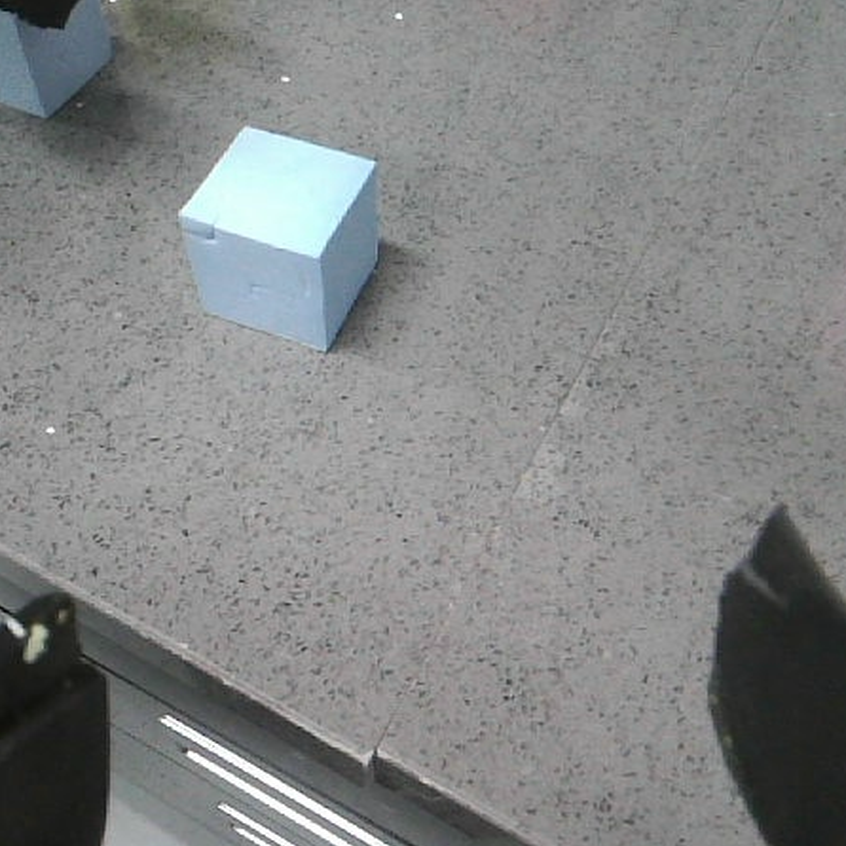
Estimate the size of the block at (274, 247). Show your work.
Actual size ≈ 8.1 cm
Endpoints: (249, 324), (309, 142)
Size in pixels = √((309 - 249)² + (324 - 142)²) = 192 px
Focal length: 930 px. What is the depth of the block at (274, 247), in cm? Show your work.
Distance from the camera = focal length · actual size / size in pixels = 930 · 8.1 / 192 = 39.2 cm
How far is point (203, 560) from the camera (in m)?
0.348
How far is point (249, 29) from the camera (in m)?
0.536
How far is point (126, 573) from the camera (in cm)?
34.5
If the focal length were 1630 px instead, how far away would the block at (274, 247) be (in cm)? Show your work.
Distance from the camera = focal length · actual size / size in pixels = 1630 · 8.1 / 192 = 68.8 cm
